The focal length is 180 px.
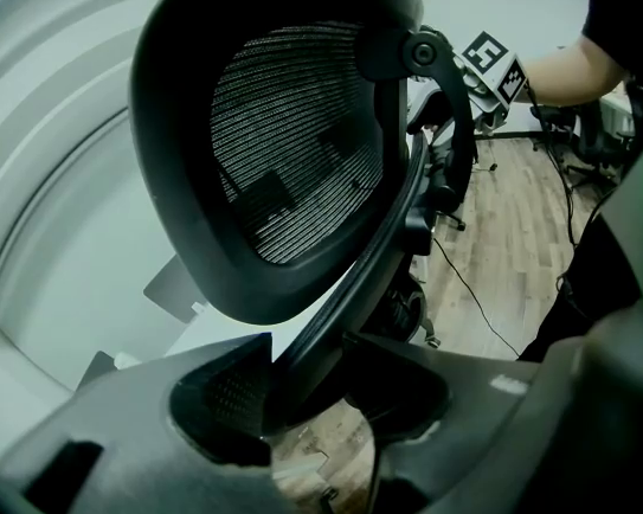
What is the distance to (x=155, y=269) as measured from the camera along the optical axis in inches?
19.85

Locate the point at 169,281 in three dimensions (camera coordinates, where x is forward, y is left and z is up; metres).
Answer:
(0.548, 0.582, -0.101)

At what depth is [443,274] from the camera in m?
1.075

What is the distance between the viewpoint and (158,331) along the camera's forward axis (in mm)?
537

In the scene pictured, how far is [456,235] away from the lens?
1.188 metres

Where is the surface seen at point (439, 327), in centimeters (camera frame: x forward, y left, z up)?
(89.7, -67.2, -39.7)

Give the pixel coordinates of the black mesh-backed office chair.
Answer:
(299, 149)

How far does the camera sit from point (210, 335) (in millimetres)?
557

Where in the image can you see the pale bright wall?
(26, 185)

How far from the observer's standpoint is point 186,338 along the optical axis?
1.927ft

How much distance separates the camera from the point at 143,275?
0.473 m

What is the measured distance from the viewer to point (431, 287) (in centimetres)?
106.1
